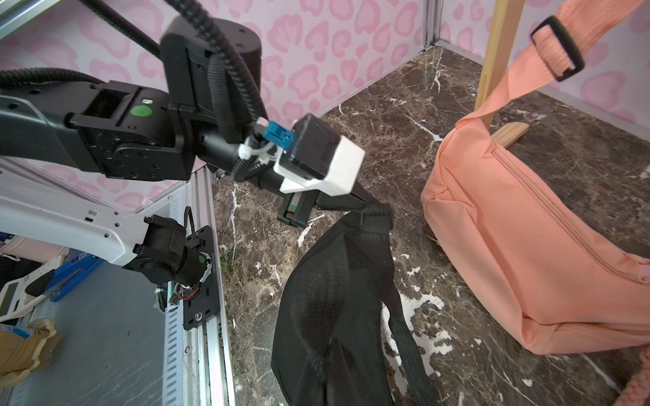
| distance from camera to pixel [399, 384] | 284 millimetres |
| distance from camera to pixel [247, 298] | 414 millimetres |
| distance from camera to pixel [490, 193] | 305 millimetres |
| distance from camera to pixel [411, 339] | 293 millimetres |
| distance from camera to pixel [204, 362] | 381 millimetres |
